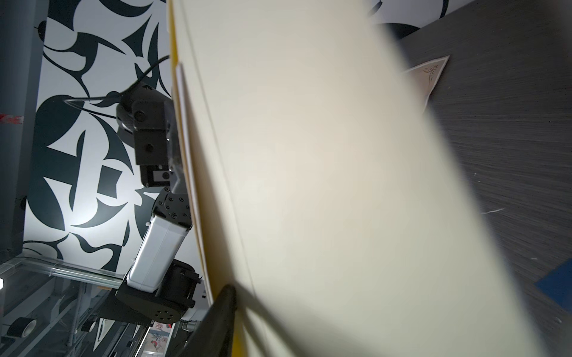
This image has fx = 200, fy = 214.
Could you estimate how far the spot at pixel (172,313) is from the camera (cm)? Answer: 38.1
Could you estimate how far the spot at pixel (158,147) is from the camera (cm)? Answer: 15.9
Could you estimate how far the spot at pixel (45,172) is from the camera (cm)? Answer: 62.6
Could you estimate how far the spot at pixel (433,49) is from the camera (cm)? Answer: 43.6
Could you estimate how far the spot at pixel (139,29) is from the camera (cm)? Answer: 58.2
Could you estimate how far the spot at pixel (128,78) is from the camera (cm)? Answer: 60.5
